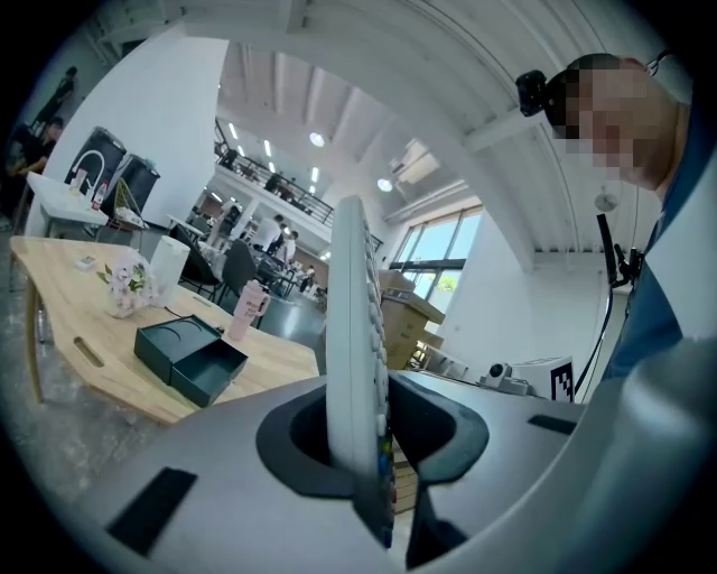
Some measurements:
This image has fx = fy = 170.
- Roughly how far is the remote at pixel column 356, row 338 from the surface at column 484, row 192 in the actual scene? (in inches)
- 79.9 in.
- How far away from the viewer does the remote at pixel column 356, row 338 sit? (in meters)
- 0.077 m.
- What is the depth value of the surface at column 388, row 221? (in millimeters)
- 6689 mm.
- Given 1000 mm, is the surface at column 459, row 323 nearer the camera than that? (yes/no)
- No.
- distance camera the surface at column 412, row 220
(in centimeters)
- 569.6 cm.
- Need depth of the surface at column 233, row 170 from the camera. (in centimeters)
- 421.5 cm.
